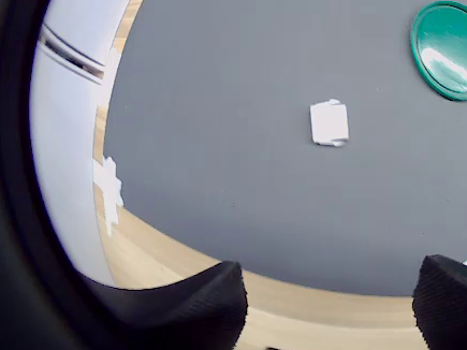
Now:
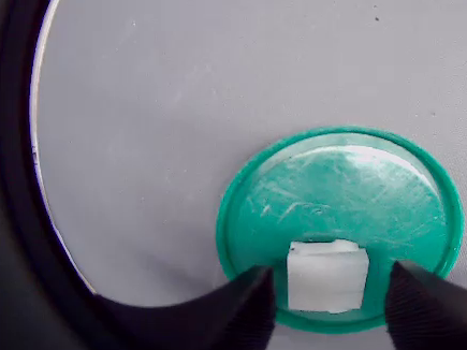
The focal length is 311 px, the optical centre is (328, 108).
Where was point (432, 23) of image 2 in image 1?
out of view
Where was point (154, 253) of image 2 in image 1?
[357, 65]
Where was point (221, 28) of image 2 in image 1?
out of view
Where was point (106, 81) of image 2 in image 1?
out of view
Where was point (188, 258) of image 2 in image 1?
[385, 59]
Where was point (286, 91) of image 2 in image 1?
out of view
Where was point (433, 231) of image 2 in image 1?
out of view
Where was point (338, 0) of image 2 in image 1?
out of view
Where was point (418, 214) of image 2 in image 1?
out of view
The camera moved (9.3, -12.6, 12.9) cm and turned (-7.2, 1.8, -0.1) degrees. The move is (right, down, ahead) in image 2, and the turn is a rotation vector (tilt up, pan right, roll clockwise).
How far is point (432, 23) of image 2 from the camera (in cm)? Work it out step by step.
Same point in image 1: out of view, so can't triangulate
Estimated depth ≈ 9.7 cm
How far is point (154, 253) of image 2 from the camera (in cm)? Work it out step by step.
Same point in image 1: (357, 65)
Lens distortion: too large to triangulate
Estimated depth ≈ 9.2 cm
